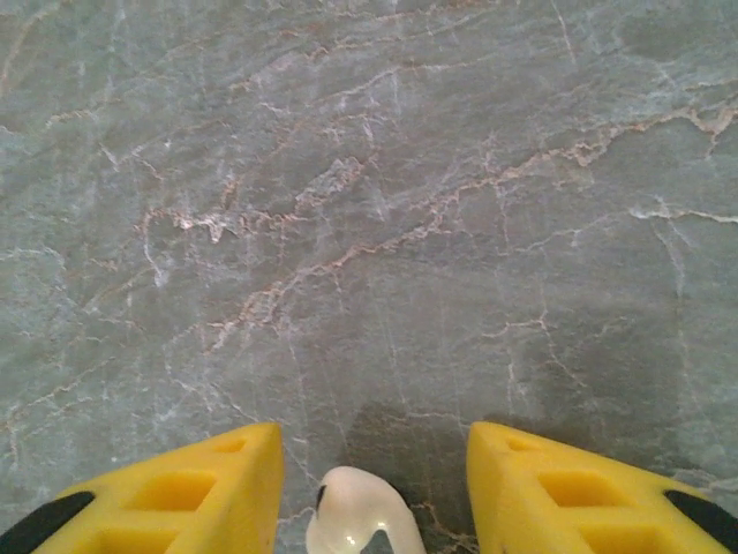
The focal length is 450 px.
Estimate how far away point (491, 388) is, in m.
0.096
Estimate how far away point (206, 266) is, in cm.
13.6
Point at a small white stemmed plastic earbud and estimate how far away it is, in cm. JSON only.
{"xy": [358, 504], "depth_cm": 9.5}
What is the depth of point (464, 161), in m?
0.108
